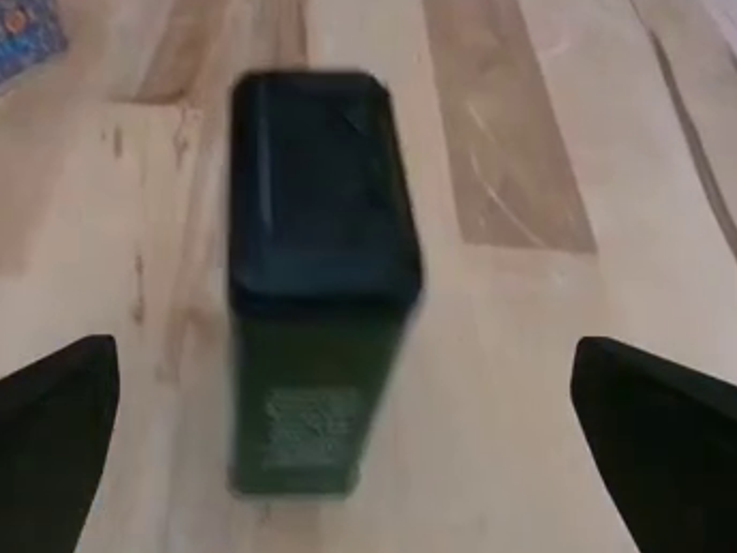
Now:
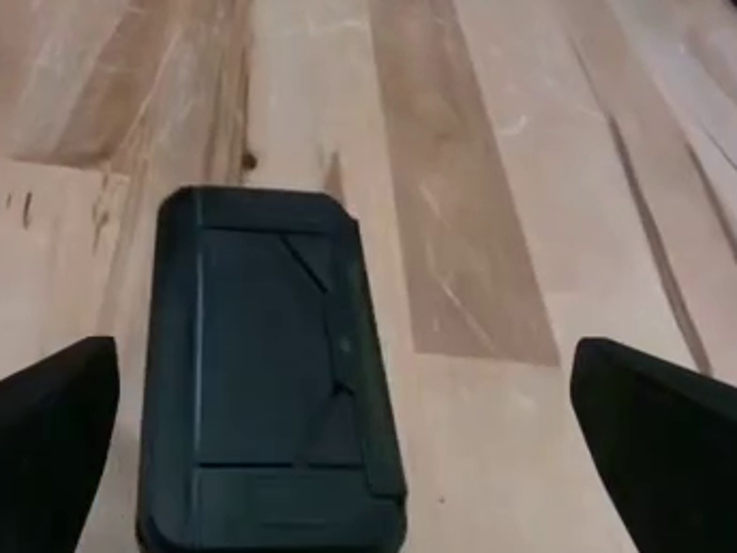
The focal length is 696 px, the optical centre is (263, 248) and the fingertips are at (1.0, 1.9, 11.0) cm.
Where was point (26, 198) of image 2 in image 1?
[117, 132]
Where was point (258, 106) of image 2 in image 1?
[315, 47]
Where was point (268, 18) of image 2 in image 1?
out of view
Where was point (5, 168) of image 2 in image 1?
[98, 109]
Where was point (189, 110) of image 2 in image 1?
[253, 53]
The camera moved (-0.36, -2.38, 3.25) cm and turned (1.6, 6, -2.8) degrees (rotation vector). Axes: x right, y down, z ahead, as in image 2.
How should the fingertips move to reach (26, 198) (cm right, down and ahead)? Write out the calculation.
Same point in image 1: (117, 132)
Lens distortion: small
Corrected for the turn = (117, 132) rotated by (-1.6, -6, 2.8) degrees = (45, 140)
Parallax in y = 140 − 198 = -58 px
Pixels from centre = 140 − 248 = -108 px
Depth = (focal length × move down − pixels from centre × move ahead) / parallax = (696 × (-2.38) − (-108) × 3.25) / (-58) = (-1656.48 − (-351)) / (-58) = -1305.48 / (-58) = 22.5 cm
Right of the camera = (x − centre x) × depth / focal length = (26 − 263) × 22.5 / 696 = -7.7 cm
Down from the camera = (y − centre y) × depth / focal length = (198 − 248) × 22.5 / 696 = -1.6 cm
Offset = (right, down, depth) − fingertips = (-7.7, -1.6, 22.5) − (1.0, 1.9, 11.0) = (-8.7, -3.5, 11.5) cm
If I closed now, would that point be between the fingertips? no
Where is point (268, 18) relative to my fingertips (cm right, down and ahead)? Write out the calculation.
Same point in image 1: out of view, so can't triangulate
Depth ≈ 33.0 cm
Right of the camera = (x − centre x) × depth / focal length = (268 − 263) × 33.0 / 696 = 0.2 cm
Down from the camera = (y − centre y) × depth / focal length = (18 − 248) × 33.0 / 696 = -10.9 cm
Offset = (right, down, depth) − fingertips = (0.2, -10.9, 33.0) − (1.0, 1.9, 11.0) = (-0.8, -12.8, 22.0) cm
If I closed now, would that point be between the fingertips? no
